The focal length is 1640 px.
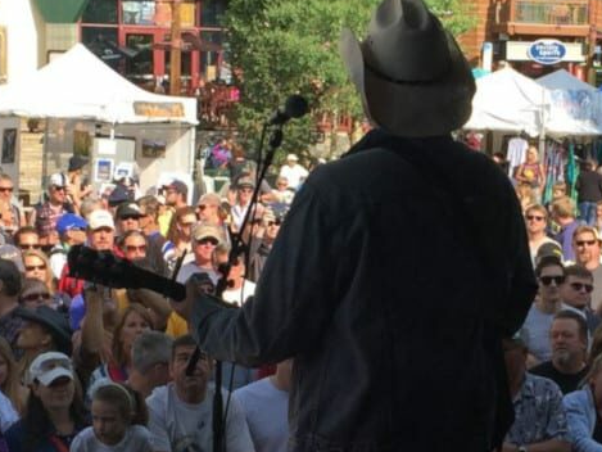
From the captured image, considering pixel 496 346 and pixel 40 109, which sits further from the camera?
pixel 40 109

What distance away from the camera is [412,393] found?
11.3 ft

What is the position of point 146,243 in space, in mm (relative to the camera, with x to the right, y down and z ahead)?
(-1119, 130, 12133)

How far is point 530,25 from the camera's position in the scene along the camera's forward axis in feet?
172

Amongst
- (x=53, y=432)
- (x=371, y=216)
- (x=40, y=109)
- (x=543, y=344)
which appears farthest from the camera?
(x=40, y=109)

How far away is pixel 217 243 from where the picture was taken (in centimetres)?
1068

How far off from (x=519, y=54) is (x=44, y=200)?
35.2m

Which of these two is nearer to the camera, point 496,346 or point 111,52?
point 496,346

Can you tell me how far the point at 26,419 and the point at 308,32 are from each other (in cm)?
2831

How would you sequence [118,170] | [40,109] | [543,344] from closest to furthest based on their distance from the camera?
[543,344] → [40,109] → [118,170]

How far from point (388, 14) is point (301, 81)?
104 feet

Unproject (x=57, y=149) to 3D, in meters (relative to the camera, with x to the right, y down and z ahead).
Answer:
(-3.67, -1.15, 25.23)

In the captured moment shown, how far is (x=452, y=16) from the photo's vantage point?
119 feet

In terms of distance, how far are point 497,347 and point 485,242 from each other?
28 cm

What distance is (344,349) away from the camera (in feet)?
11.3

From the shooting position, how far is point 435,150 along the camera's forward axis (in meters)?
3.53

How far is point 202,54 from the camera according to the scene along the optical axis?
42343 millimetres

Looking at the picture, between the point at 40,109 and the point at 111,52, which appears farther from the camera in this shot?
the point at 111,52

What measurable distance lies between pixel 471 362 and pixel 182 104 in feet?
57.7

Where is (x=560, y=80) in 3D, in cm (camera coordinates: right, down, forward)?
(325, -183, 2043)

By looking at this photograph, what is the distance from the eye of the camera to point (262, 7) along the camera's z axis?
118 feet

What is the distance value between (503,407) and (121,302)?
5.25 metres

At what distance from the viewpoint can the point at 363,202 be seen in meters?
3.39
